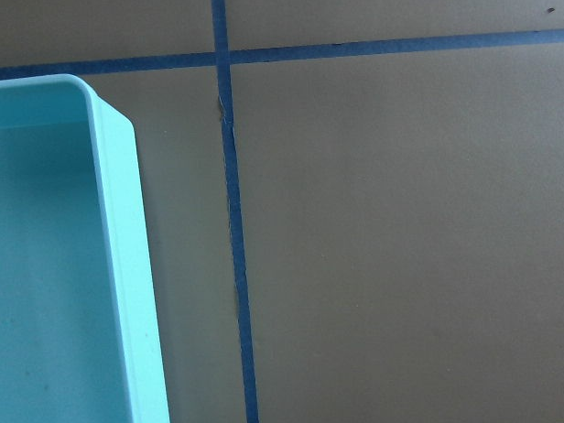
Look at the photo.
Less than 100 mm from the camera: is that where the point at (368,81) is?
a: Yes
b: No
b: No
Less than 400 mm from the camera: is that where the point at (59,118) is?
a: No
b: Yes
b: Yes
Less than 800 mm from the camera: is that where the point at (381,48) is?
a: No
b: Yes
b: Yes
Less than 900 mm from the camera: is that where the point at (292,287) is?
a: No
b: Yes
b: Yes
